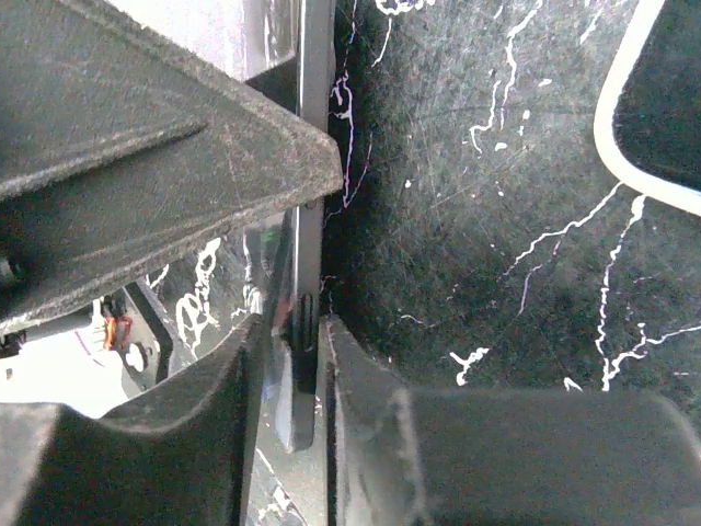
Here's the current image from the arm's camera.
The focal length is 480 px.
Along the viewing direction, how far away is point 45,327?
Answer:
12.0 inches
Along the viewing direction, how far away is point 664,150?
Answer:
3.4 inches
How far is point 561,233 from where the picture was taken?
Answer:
4.5 inches
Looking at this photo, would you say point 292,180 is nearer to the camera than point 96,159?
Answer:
nope
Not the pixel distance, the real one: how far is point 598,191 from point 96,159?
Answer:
4.0 inches
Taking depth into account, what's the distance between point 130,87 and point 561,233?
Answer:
3.8 inches
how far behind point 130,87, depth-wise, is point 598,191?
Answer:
0.9 inches
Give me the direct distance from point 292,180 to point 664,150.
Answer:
2.8 inches
